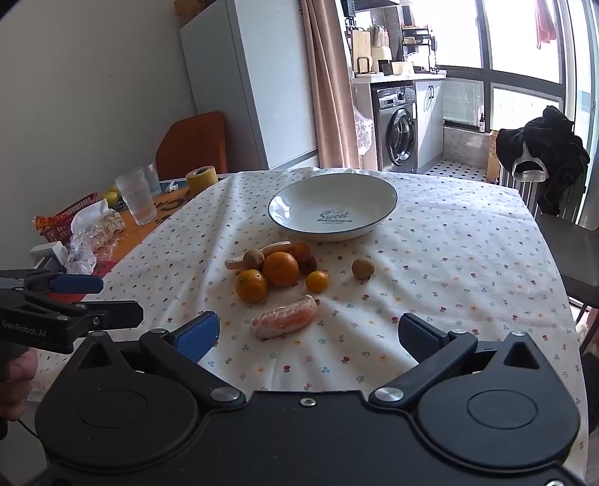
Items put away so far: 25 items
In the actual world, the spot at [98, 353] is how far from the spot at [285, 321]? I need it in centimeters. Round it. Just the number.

22

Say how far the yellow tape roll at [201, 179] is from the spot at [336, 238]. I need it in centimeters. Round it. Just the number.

45

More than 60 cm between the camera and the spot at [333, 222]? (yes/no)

No.

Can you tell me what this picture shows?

A black robotic gripper faces a table with a patterned white cloth, where oranges and other small food items lie near a big white dish, with a washing machine and bright windows in the background.

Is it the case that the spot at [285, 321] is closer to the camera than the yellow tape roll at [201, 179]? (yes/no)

Yes.

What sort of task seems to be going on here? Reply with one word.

Sorting

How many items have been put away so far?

25 items

